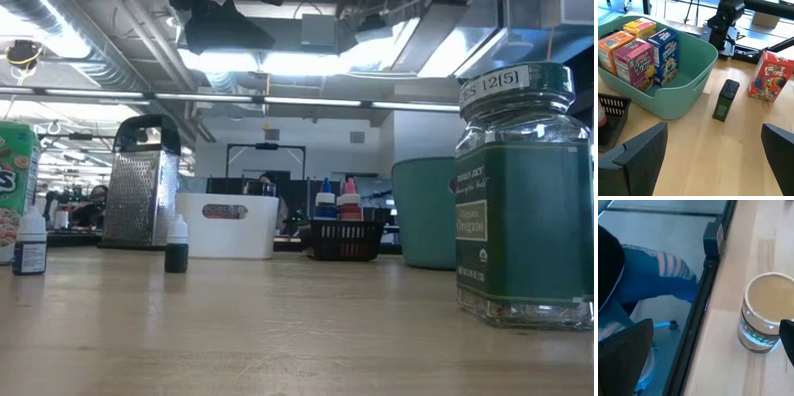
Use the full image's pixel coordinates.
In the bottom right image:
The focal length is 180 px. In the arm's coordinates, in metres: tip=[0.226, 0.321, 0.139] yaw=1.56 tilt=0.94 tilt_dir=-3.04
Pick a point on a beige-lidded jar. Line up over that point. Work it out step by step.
Beige-lidded jar: at (771, 311)
Spot straight below the gripper: (725, 372)
Error right in the picture ≈ 0.047 m
Error up in the picture ≈ 0.033 m
Picture right, in the arm's axes = (cos(yaw), sin(yaw)) = (cos(1.56), sin(1.56)) = (0.011, 1.000)
Picture up, in the arm's axes = (-sin(yaw), cos(yaw)) = (-1.000, 0.011)
Move = error right * picture right + error up * picture up = 0.047 * (0.011, 1.000) + 0.033 * (-1.000, 0.011) = (-0.032, 0.047) m
Target = tip + move = (0.226, 0.321) + (-0.032, 0.047) = (0.194, 0.368) m
Distance to move = sqrt((-0.032)^2 + 0.047^2) = 0.057 m
Lined up before the move (within 0.02 m)? 0.057 >= 0.02, so no
